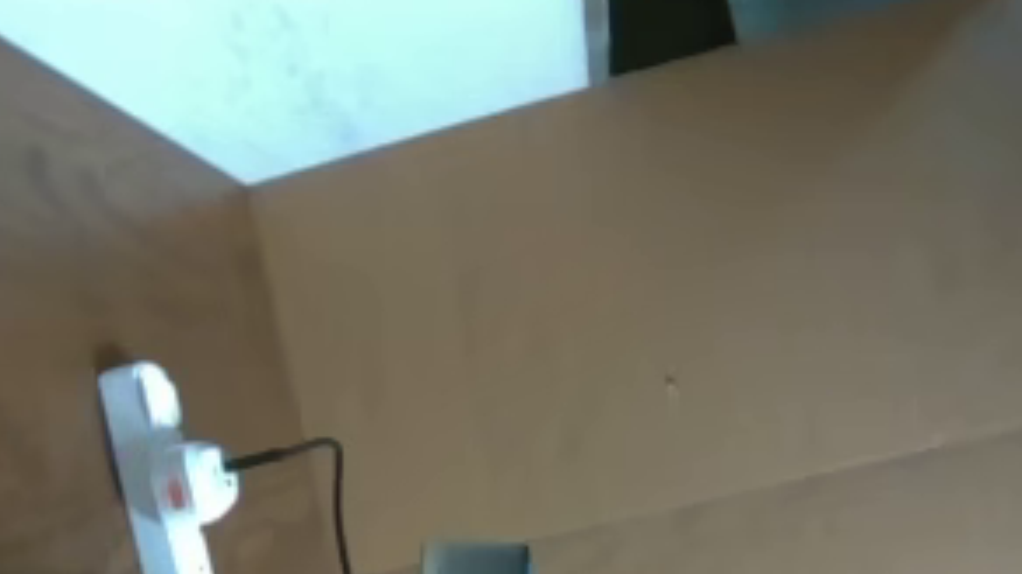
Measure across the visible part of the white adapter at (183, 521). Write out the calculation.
Actual size ≈ 6.2 cm
Edge pixels: (135, 534), (230, 510)
Size in pixels = √((230 - 135)² + (534 - 510)²) = 98 px
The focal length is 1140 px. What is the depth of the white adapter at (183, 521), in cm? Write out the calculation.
Depth = focal length × actual size / size in pixels = 1140 × 6.2 / 98 = 72.1 cm
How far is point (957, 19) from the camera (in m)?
1.042
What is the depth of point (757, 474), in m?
1.080
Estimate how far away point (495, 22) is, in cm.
86.5
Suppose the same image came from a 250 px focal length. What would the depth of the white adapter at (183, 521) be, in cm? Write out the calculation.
Depth = focal length × actual size / size in pixels = 250 × 6.2 / 98 = 15.8 cm
